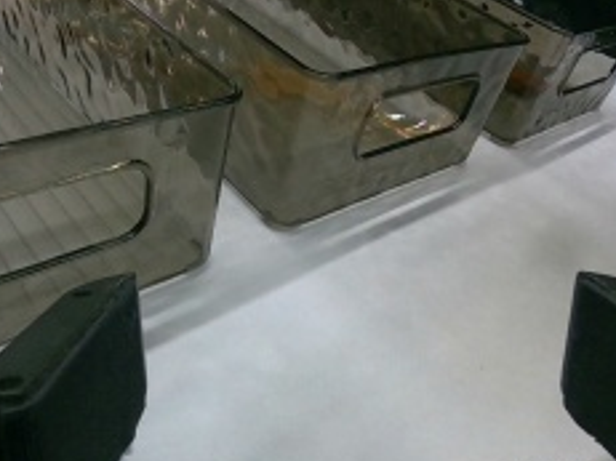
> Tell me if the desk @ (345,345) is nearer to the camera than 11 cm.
no
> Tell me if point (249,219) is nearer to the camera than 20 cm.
no
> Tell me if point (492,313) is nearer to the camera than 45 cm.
yes
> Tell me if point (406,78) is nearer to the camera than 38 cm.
yes
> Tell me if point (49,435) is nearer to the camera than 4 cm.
no
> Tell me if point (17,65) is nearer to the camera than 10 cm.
no
